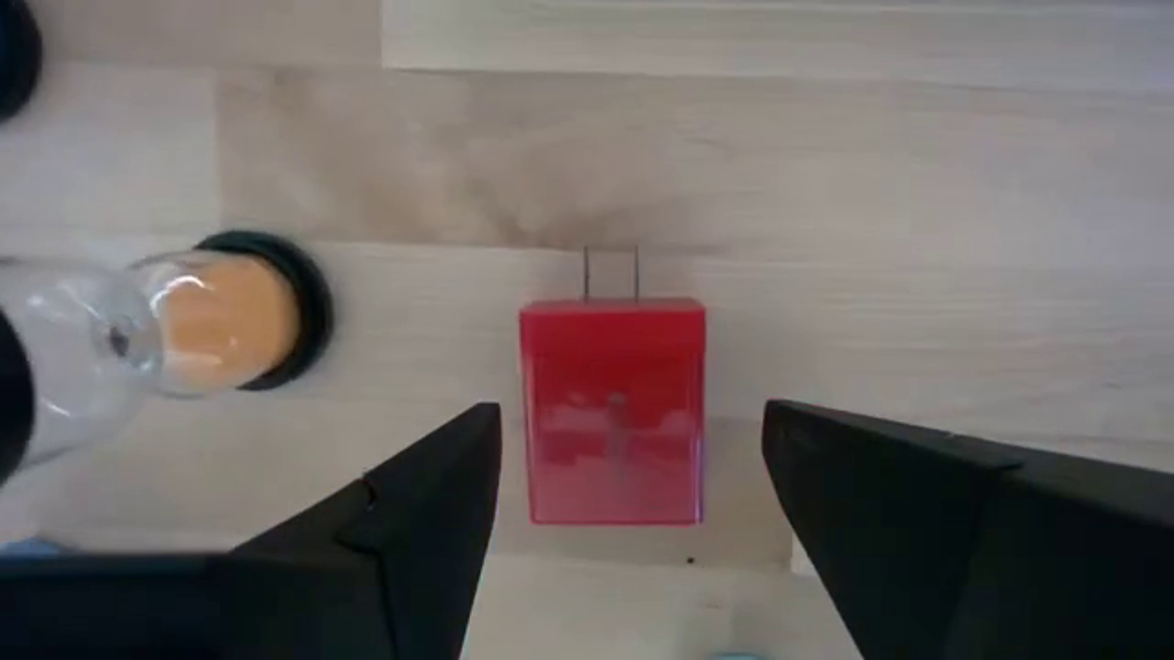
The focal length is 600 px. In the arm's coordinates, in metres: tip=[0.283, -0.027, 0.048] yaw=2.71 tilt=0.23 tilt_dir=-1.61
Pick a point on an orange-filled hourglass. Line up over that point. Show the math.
Orange-filled hourglass: at (222, 319)
Spot straight below the gripper: (642, 383)
Offset right in the picture ≈ -0.101 m
Offset up in the picture ≈ 0.015 m
Picture right, in the arm's axes = (cos(yaw), sin(yaw)) = (cos(2.71), sin(2.71)) = (-0.908, 0.418)
Picture up, in the arm's axes = (-sin(yaw), cos(yaw)) = (-0.418, -0.908)
Move = offset right × picture right + offset up × picture up = -0.101 × (-0.908, 0.418) + 0.015 × (-0.418, -0.908) = (0.085, -0.056) m
Goal = tip + move = (0.283, -0.027) + (0.085, -0.056) = (0.368, -0.083) m
Distance to move = √(0.085² + (-0.056)²) = 0.102 m
Lined up already (within 0.02 m)? 0.102 ≥ 0.02, so no
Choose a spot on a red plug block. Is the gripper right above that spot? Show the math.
Red plug block: at (615, 413)
Spot straight below the gripper: (642, 383)
Offset right in the picture ≈ -0.007 m
Offset up in the picture ≈ -0.007 m
Picture right, in the arm's axes = (cos(yaw), sin(yaw)) = (cos(2.71), sin(2.71)) = (-0.908, 0.418)
Picture up, in the arm's axes = (-sin(yaw), cos(yaw)) = (-0.418, -0.908)
Move = offset right × picture right + offset up × picture up = -0.007 × (-0.908, 0.418) + (-0.007) × (-0.418, -0.908) = (0.009, 0.003) m
Goal = tip + move = (0.283, -0.027) + (0.009, 0.003) = (0.292, -0.024) m
Distance to move = √(0.009² + 0.003²) = 0.009 m
Lined up (within 0.02 m)? 0.009 < 0.02, so yes
